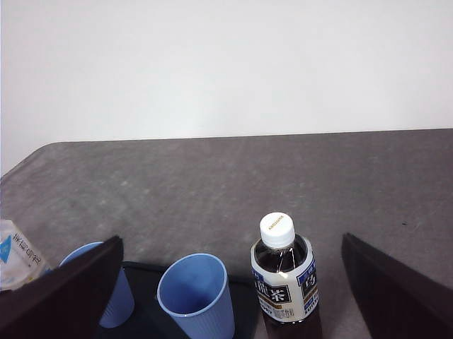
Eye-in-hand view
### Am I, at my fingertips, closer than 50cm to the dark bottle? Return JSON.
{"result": true}

